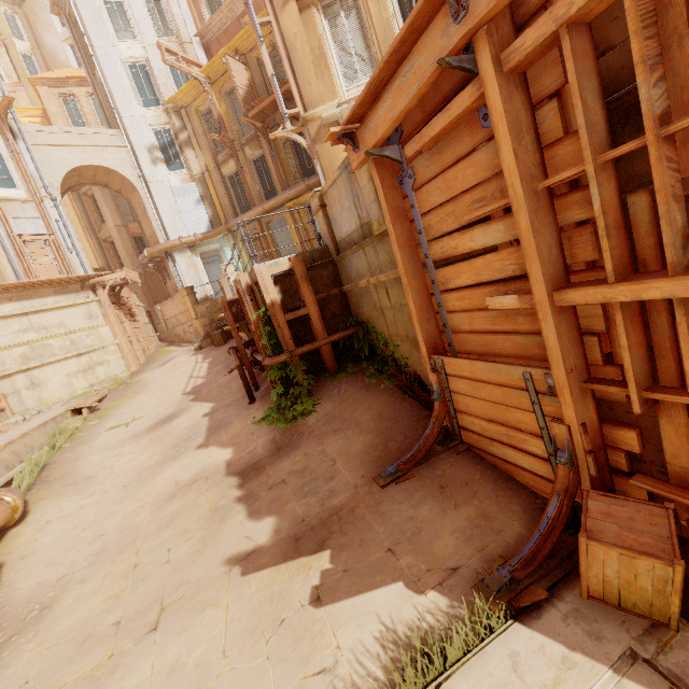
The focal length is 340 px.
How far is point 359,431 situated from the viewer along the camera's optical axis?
592 cm

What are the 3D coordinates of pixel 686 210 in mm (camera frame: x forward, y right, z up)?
(2281, 2263, 888)

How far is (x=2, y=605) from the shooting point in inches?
193

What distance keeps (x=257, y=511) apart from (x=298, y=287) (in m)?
4.37

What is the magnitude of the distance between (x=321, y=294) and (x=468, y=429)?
4342 millimetres

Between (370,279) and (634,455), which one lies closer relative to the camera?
(634,455)

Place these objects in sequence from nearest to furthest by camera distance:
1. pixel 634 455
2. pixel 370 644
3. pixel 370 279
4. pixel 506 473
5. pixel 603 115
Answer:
pixel 603 115 < pixel 370 644 < pixel 634 455 < pixel 506 473 < pixel 370 279

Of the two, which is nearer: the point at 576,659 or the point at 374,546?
the point at 576,659

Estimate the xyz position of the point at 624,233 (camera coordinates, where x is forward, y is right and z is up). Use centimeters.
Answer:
(251, 204, 81)

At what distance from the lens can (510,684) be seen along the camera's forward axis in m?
2.45

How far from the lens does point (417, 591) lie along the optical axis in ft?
10.8

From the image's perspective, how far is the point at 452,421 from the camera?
4.97 metres

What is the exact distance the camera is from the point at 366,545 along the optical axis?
3.87 meters

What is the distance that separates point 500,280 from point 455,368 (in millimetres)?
1232

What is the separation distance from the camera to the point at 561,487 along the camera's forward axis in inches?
129

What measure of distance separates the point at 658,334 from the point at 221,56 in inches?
893

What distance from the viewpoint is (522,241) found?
9.54ft

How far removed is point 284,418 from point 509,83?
6136 mm

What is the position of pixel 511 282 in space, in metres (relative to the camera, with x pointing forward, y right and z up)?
(3.54, 1.72, 0.64)

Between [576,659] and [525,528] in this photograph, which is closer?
[576,659]

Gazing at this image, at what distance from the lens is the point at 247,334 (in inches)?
346

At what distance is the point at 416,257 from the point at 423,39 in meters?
2.31

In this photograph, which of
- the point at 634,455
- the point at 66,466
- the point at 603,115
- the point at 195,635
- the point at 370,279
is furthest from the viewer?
the point at 66,466
